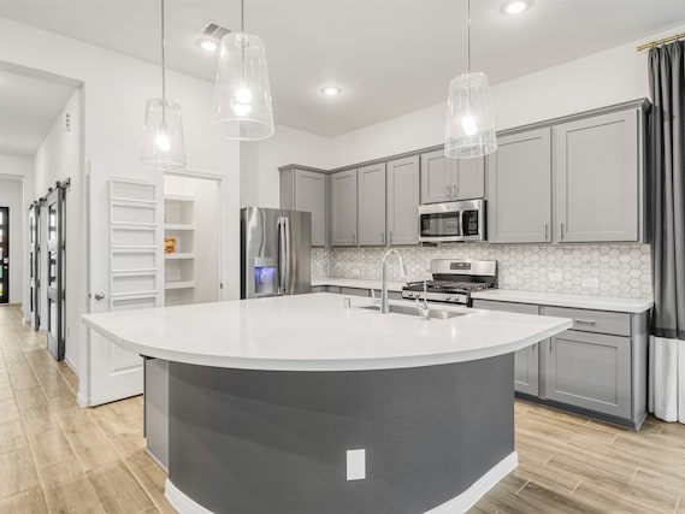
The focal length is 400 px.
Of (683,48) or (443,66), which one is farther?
(443,66)

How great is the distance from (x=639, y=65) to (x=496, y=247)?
1863 millimetres

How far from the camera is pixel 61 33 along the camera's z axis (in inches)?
126

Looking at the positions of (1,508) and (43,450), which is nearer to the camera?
(1,508)

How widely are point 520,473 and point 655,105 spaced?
9.24 feet

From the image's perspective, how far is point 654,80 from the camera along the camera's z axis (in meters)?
3.08

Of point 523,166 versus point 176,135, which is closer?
point 176,135

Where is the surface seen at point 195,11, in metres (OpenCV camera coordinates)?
(-1.06, -1.77, 2.89)

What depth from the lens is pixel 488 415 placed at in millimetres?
2099

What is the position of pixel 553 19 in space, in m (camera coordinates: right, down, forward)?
(1.55, -1.75, 3.01)

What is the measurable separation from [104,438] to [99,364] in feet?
2.64

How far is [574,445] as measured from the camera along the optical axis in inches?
104

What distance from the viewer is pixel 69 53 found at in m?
3.26

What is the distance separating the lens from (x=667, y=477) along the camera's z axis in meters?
2.29

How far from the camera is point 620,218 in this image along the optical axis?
3112mm

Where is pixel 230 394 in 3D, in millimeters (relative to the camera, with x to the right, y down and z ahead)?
(-479, 586, 1720)

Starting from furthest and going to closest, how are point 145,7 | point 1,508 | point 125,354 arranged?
point 125,354
point 145,7
point 1,508

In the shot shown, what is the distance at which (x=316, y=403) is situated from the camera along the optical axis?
65.2 inches

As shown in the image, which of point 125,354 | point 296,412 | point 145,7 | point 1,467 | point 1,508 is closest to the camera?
point 296,412

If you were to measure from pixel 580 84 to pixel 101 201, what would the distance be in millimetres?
4261

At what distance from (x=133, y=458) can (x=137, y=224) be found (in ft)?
6.36

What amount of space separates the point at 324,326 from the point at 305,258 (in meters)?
2.99

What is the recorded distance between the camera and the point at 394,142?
203 inches
